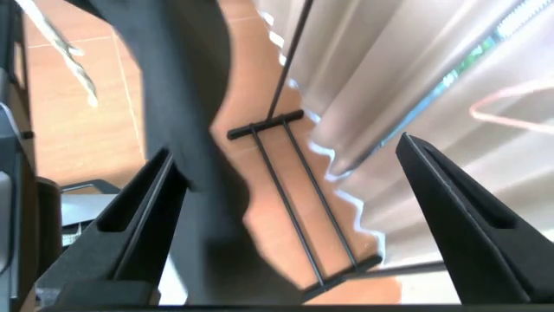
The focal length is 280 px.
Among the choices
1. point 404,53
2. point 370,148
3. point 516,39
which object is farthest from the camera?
point 370,148

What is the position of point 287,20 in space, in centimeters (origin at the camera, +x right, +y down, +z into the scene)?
(7.0, -70.5, 141.3)

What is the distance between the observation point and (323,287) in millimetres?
1084

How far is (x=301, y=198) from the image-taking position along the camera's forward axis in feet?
4.130

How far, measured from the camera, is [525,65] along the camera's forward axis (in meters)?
0.539

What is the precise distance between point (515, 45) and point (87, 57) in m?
1.603

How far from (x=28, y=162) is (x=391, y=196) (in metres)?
1.020

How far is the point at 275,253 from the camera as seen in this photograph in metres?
1.133

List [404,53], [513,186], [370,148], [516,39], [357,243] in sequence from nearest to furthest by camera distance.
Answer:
[516,39]
[513,186]
[404,53]
[370,148]
[357,243]

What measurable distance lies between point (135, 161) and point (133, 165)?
0.020 meters

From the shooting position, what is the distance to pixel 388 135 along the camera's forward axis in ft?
3.038

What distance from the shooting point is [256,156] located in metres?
1.301

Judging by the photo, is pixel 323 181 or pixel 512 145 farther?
pixel 323 181

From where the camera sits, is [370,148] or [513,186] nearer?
[513,186]

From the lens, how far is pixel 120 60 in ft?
4.438

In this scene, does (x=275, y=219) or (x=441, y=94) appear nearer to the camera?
(x=441, y=94)

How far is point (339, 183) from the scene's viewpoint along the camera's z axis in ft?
4.260

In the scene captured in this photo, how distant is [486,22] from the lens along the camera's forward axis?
22.34 inches

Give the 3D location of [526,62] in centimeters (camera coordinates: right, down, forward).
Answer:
(49.5, -18.8, 53.4)

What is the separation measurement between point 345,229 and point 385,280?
0.263m

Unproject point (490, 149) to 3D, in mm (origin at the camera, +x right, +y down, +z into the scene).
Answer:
(494, -21, 627)

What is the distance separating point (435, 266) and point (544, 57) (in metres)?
0.458

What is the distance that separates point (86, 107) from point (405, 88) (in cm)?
128.0
